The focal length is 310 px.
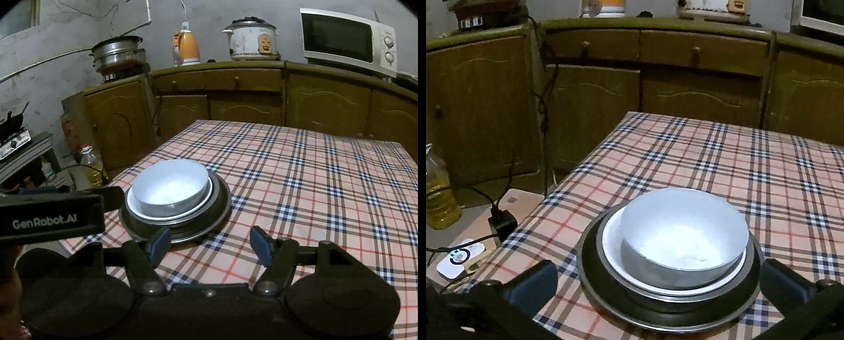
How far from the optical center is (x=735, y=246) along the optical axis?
11.38 inches

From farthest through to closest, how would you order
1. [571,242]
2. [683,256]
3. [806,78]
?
[806,78]
[571,242]
[683,256]

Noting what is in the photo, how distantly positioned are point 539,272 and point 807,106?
2.905ft

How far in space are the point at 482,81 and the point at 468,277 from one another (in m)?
0.77

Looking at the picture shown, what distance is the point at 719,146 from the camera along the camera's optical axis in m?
0.64

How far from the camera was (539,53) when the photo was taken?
105.0cm

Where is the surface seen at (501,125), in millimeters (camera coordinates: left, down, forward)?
(498, -171, 1090)

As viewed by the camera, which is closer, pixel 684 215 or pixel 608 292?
pixel 608 292

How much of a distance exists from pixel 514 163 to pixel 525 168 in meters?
0.05

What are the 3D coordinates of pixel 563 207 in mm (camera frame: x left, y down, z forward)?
(102, 51, 438)

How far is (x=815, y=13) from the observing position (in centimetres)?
72.6

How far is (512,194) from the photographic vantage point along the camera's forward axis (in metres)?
0.71

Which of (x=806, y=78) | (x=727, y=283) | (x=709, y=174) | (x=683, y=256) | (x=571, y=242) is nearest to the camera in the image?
(x=727, y=283)

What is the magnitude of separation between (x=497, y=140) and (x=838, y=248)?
1.12 metres

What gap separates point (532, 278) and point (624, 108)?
930mm

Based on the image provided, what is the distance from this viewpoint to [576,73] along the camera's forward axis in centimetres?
102.4

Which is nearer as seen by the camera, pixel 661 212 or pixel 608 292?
pixel 608 292

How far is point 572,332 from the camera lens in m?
0.27

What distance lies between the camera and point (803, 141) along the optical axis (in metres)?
0.69

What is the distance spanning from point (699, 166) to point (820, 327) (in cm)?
51.2

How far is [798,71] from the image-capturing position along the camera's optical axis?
0.76 metres

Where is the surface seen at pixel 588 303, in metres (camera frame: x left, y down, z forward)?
(0.051, 0.139, 0.305)
